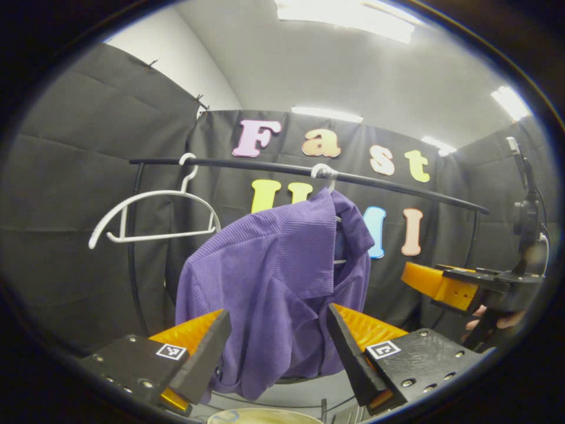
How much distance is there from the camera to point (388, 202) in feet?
2.73

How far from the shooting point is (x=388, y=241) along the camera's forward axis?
2.563ft

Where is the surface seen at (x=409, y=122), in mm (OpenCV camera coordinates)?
(2078, -1635, 2177)

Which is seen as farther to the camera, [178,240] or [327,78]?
[327,78]

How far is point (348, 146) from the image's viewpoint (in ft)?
3.55

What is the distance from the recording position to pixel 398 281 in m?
0.72

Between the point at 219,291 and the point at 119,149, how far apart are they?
0.94 meters

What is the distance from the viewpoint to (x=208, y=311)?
17.8cm

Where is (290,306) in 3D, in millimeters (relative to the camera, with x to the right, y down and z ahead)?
(14, 165, 256)

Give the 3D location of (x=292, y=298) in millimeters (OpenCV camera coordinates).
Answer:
(17, 149, 257)

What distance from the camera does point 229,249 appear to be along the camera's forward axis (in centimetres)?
22.2

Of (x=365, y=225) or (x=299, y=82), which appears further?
(x=299, y=82)

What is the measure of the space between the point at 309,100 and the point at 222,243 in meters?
3.12

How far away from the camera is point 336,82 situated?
74.19 inches

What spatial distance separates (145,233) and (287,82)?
106.94 inches

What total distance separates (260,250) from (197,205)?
2.808ft

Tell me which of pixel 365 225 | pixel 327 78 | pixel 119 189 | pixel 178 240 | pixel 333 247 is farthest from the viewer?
pixel 327 78

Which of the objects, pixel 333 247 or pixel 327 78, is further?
pixel 327 78

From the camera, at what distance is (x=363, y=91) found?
1.92 m

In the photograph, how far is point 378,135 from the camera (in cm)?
106.8

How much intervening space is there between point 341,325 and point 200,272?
0.16 meters

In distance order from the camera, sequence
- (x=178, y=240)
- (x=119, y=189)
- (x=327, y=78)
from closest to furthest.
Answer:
(x=119, y=189)
(x=178, y=240)
(x=327, y=78)

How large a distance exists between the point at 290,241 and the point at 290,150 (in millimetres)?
961
